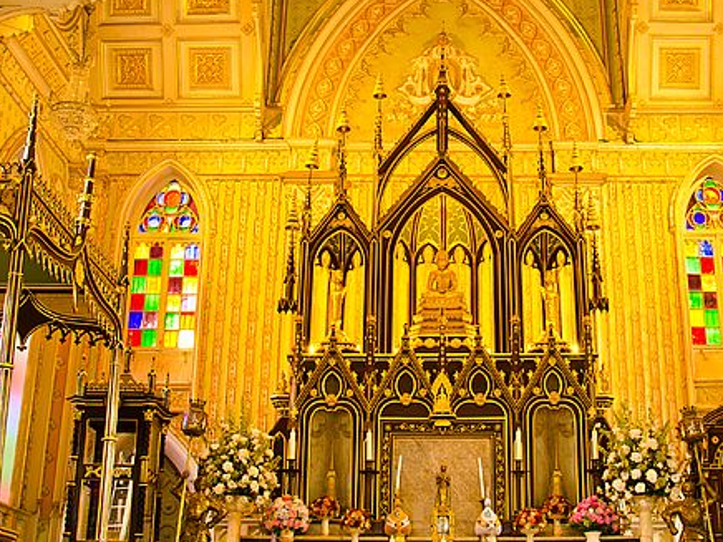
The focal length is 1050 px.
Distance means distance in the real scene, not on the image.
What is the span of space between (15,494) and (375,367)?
5149mm

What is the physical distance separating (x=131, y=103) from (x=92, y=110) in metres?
1.71

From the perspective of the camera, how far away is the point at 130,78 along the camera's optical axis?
17.3m

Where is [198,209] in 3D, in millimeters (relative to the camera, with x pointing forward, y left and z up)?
(16805, 2559, 977)

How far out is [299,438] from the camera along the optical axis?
12.9 meters

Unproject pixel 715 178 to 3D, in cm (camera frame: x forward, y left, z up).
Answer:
(1648, -568, 149)

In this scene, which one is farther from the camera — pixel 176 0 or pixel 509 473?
pixel 176 0

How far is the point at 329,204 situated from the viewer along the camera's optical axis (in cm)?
1638

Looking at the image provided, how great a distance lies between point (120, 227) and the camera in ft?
54.0

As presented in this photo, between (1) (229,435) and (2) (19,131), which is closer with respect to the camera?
(1) (229,435)

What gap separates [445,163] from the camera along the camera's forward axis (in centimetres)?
1395

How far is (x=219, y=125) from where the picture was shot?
17150 mm

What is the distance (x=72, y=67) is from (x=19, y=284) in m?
8.34

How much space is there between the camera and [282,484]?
42.1 feet

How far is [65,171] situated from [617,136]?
863cm

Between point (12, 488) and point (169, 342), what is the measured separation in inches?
120

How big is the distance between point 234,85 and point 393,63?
8.75 feet

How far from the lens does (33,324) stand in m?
10.5

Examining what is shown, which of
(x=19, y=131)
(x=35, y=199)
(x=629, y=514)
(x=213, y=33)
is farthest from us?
(x=213, y=33)

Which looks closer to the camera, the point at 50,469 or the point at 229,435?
the point at 229,435

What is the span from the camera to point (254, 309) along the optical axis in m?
16.1

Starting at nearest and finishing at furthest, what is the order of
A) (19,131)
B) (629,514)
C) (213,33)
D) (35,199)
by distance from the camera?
1. (35,199)
2. (629,514)
3. (19,131)
4. (213,33)

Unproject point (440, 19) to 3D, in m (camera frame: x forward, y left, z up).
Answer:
(17.85, -1.35, 4.33)
